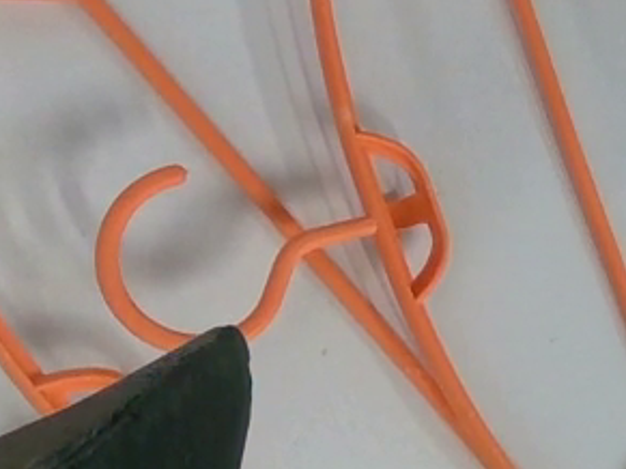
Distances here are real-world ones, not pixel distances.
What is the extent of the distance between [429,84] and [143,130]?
0.10 meters

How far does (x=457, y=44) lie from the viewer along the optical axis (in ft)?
1.16

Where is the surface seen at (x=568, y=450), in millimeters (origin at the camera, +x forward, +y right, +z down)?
(345, 98, 84)

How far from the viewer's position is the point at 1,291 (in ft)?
1.04

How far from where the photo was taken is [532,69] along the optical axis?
0.36 metres

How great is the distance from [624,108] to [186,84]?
6.71 inches

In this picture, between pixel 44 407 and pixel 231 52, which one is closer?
pixel 44 407

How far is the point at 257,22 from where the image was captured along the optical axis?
34.0cm

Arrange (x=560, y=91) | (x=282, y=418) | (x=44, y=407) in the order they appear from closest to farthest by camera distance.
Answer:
(x=44, y=407)
(x=282, y=418)
(x=560, y=91)

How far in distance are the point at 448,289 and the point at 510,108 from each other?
7.5 cm

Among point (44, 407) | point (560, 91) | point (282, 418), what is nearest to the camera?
point (44, 407)

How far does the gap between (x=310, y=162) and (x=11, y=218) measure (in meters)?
0.10

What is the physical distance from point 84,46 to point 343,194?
0.320 ft

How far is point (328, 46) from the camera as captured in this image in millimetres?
334

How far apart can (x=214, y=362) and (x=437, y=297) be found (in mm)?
212

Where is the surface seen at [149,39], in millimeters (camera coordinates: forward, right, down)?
(333, -53, -66)

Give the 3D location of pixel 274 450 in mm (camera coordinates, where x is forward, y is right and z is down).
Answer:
(327, -12, 74)

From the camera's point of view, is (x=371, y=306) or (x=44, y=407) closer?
(x=44, y=407)

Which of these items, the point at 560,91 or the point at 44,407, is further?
the point at 560,91

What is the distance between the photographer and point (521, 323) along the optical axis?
346 millimetres

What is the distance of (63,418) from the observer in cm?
11.4

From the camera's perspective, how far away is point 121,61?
331mm

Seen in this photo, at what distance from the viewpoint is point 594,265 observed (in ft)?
1.16
